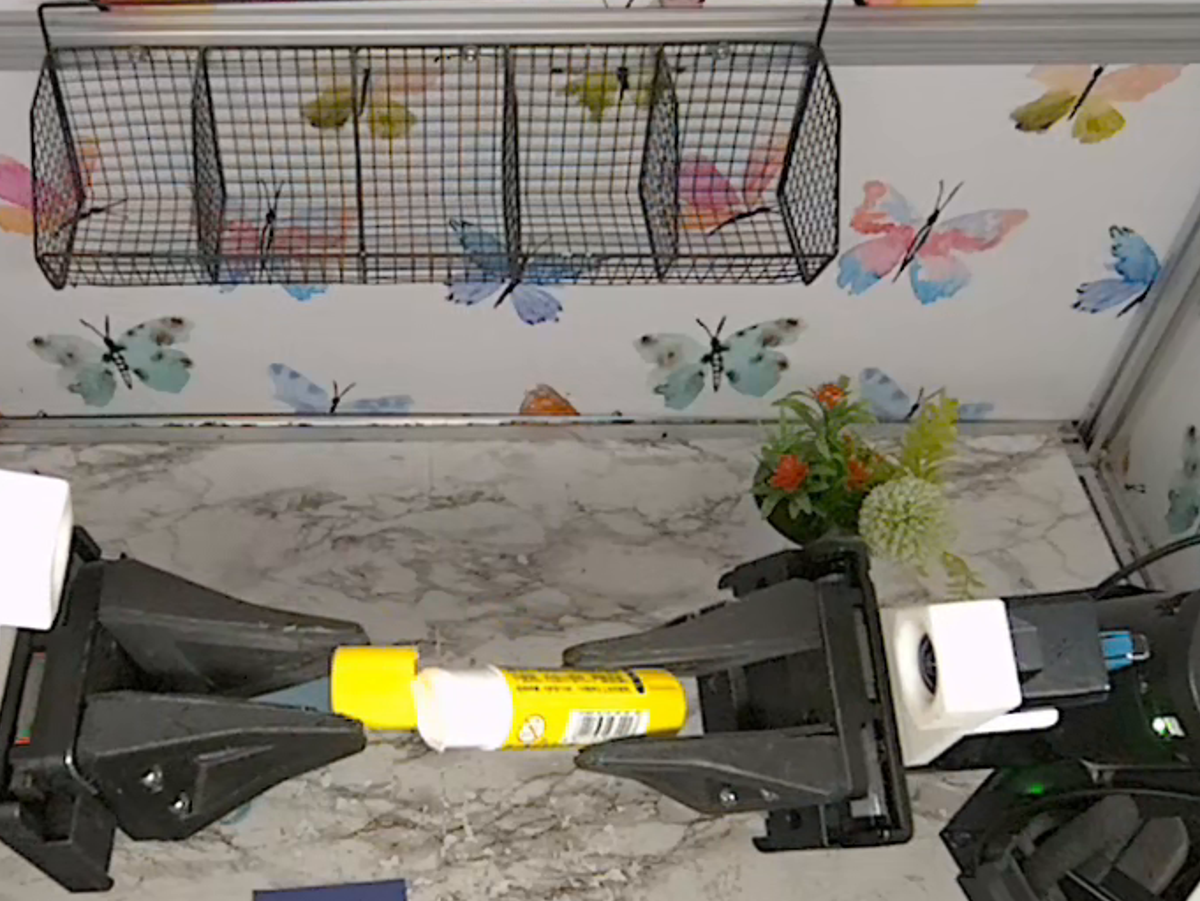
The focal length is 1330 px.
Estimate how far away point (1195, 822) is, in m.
0.485
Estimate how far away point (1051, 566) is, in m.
1.145
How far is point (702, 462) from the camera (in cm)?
122.1
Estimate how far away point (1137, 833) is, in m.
0.452
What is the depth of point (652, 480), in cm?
122.0
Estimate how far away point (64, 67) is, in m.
0.952
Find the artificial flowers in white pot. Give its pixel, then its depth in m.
(827, 468), 0.990 m
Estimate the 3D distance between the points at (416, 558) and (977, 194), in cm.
54.9
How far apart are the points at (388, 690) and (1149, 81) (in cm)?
93.0
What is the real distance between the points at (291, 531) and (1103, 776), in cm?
79.8
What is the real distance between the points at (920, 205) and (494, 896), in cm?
66.4
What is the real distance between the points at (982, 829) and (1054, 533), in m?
0.777
